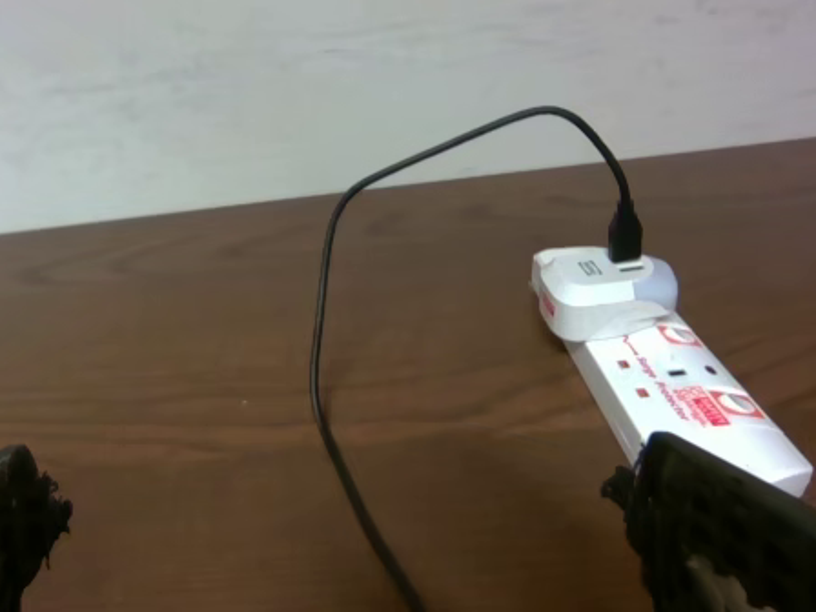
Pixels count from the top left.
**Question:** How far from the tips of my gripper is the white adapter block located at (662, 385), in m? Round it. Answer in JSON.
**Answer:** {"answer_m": 0.27}

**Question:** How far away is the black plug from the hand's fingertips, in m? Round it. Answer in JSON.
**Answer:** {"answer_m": 0.30}

